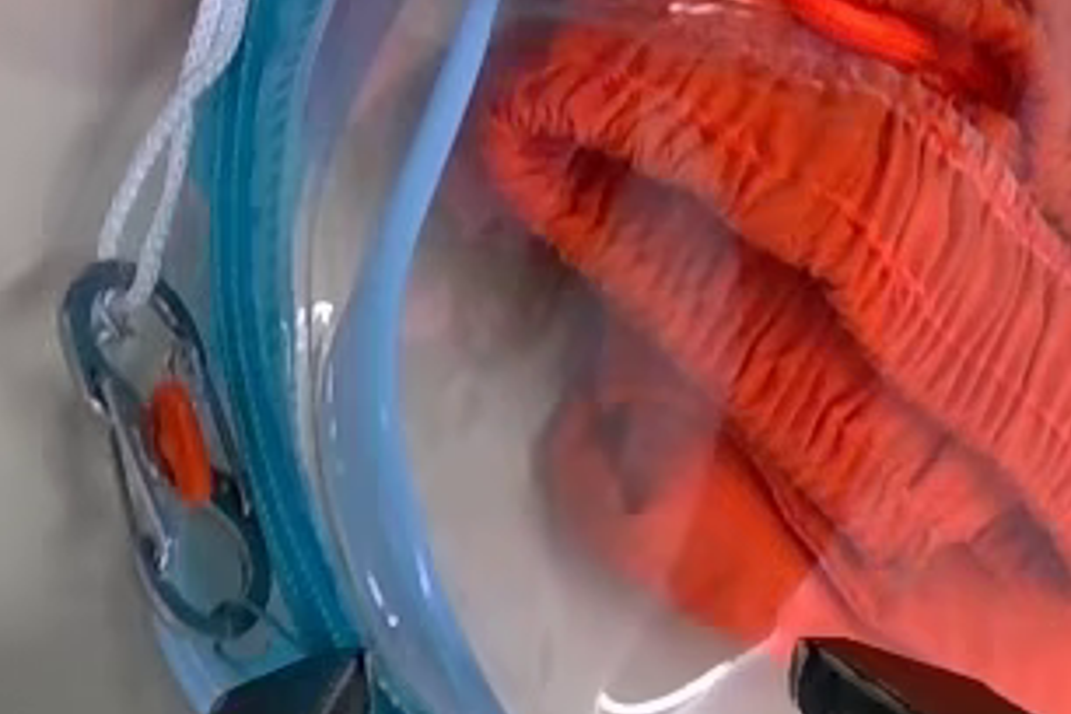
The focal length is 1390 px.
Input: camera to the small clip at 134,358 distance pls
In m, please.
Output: 0.119 meters from the camera.
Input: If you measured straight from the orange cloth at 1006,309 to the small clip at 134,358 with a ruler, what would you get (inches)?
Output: They're about 3.1 inches apart.
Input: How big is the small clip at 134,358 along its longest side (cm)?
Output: Roughly 3.4 centimeters.
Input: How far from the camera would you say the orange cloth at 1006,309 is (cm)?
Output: The depth is 12.7 centimeters.
